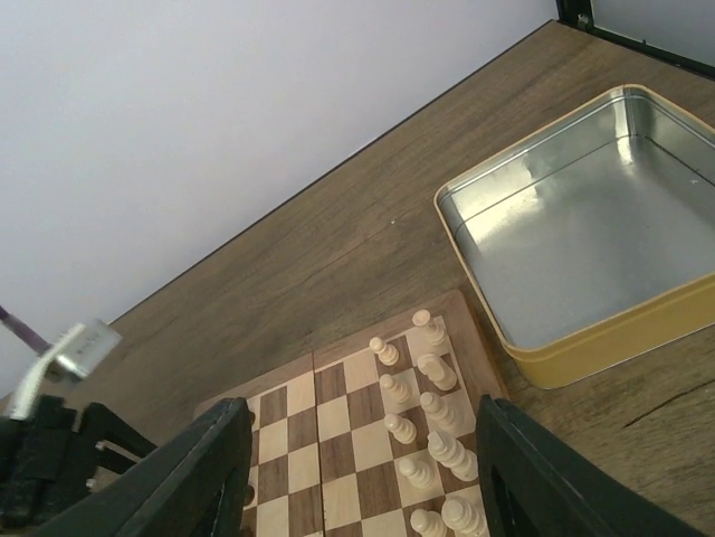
point column 466, row 445 distance from viewpoint: 0.278 meters
range to point column 570, row 291: 0.330 meters
Distance (point column 93, row 386, point column 570, row 291): 0.624 meters
Distance (point column 466, row 445, point column 251, row 112): 0.483 meters
nearest to cam (point column 173, row 293|point column 541, row 96): point column 541, row 96
